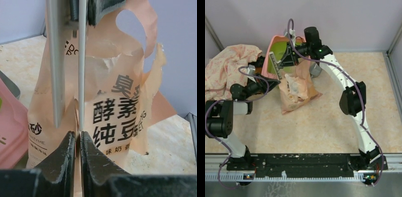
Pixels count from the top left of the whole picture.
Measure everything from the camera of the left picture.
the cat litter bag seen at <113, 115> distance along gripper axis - 2.4 centimetres
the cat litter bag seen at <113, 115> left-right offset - 3.1 centimetres to the right
